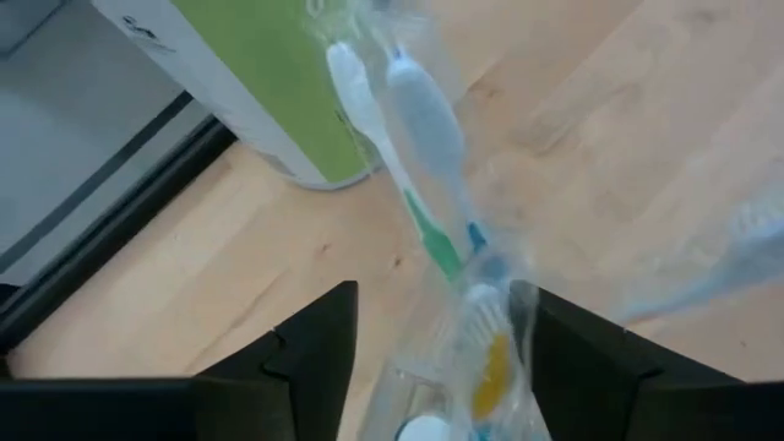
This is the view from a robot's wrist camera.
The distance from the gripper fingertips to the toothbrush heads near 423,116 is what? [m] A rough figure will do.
Distance is 0.05 m.
